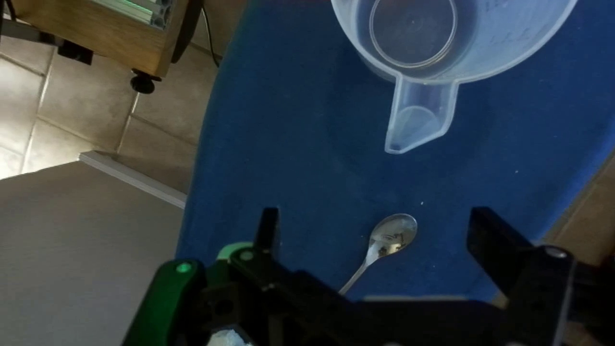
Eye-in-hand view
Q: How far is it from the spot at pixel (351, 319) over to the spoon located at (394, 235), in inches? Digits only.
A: 9.9
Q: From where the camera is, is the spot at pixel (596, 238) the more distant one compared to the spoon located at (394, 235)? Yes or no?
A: yes
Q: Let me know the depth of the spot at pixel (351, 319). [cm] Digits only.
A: 8.2
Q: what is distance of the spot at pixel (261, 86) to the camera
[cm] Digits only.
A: 32.1
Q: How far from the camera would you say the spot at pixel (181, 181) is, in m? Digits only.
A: 1.300
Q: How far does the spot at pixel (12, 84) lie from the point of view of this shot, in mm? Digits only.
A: 1177
